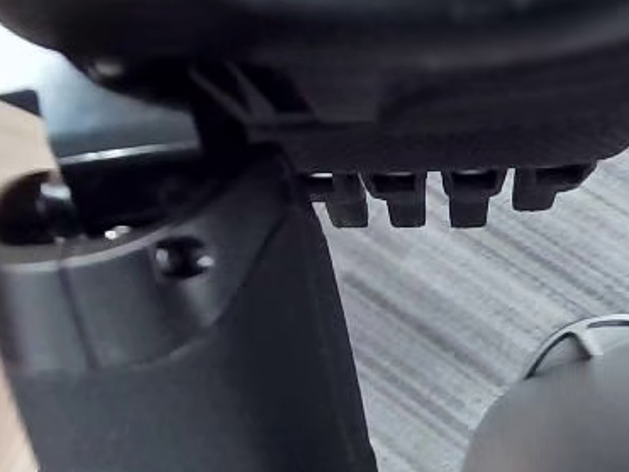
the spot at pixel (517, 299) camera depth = 557 millimeters
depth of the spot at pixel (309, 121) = 61 millimeters
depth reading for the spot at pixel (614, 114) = 58 millimeters
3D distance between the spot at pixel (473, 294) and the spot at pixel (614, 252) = 168 millimeters
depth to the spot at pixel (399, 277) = 606 millimeters
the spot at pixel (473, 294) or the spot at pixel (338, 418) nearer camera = the spot at pixel (338, 418)
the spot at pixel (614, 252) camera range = 533 millimeters
